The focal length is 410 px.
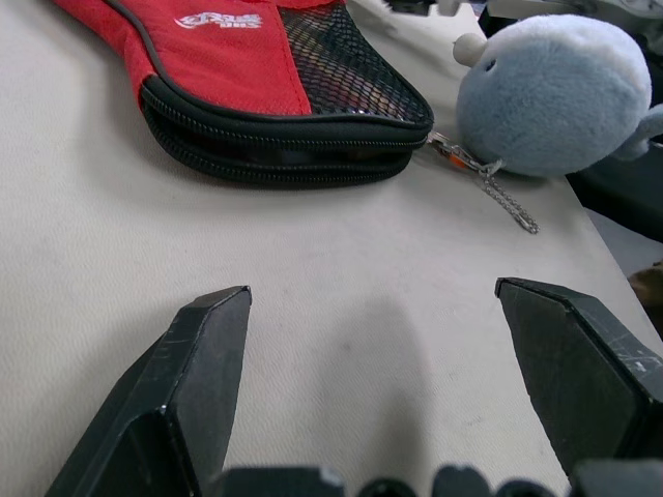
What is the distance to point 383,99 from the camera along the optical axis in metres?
0.162

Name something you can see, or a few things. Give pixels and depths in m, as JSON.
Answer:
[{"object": "case", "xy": [250, 62], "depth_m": 0.153}]

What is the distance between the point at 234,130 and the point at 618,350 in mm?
108

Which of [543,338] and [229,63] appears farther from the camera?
[229,63]

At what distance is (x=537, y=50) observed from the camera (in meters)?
0.160

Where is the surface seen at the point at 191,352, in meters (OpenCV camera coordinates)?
(-0.023, 0.017, 0.068)

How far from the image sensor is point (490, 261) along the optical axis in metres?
0.159

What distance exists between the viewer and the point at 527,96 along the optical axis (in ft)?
0.533

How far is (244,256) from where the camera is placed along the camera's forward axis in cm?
12.3

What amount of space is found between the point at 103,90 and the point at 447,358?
0.500 ft

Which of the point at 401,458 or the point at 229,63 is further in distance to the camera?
the point at 229,63

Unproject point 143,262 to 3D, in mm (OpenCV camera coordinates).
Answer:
(-51, 3, 111)

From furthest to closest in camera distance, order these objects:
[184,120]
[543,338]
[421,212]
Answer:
[421,212] → [184,120] → [543,338]

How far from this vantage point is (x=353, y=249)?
5.52 inches

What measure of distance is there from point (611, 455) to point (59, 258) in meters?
0.124

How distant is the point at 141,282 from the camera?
107 millimetres

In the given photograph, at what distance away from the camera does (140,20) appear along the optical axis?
151 mm
